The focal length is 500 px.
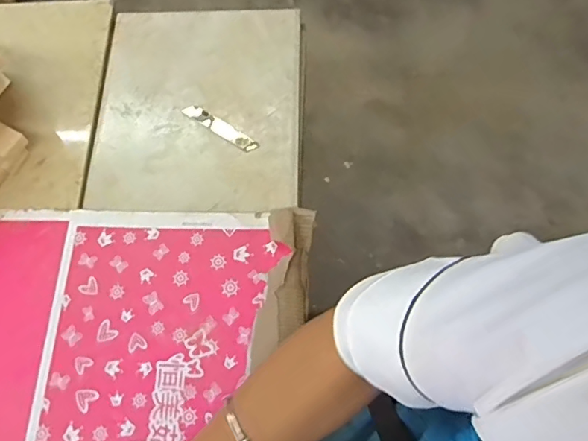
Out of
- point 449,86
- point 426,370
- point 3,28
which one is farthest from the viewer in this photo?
point 449,86

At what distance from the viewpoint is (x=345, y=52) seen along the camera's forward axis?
1.522 meters

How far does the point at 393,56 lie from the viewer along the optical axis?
1503mm

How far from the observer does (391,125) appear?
1345 mm

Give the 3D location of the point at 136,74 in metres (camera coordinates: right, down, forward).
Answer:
(-0.198, -0.183, 0.620)

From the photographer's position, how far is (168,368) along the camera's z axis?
492 mm

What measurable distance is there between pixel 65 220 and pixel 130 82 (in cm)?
19.5

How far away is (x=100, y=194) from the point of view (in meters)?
0.561

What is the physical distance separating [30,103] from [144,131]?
0.150 metres

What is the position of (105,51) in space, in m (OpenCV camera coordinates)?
(-0.243, -0.217, 0.631)

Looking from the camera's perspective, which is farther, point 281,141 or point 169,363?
point 281,141

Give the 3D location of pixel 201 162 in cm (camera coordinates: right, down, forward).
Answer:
(-10.8, -6.7, 57.5)

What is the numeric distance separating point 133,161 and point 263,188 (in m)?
0.159

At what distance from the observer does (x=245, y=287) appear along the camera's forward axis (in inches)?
20.45

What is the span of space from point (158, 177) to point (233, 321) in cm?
18.9

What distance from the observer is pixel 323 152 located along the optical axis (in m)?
1.348

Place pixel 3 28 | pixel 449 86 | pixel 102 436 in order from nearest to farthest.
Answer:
pixel 102 436, pixel 3 28, pixel 449 86

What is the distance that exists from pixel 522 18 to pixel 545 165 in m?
0.496

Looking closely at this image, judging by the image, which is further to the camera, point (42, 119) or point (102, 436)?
point (42, 119)

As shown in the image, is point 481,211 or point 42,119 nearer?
point 42,119

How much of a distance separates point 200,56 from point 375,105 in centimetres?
82.7

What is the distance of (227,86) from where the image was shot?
2.005 feet

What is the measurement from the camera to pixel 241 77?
61.4 cm
